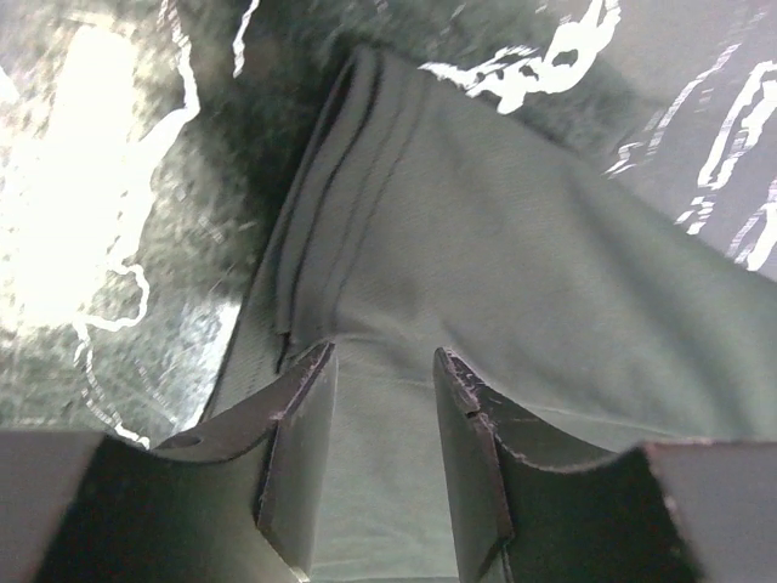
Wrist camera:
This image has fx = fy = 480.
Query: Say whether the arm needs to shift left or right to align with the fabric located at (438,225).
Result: Confirmed: right.
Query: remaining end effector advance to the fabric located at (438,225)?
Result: 0.038 m from the fingertips.
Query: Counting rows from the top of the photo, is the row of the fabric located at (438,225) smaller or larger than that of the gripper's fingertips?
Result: The row number is smaller for the fabric located at (438,225).
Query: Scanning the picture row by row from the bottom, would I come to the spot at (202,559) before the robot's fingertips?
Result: Yes.
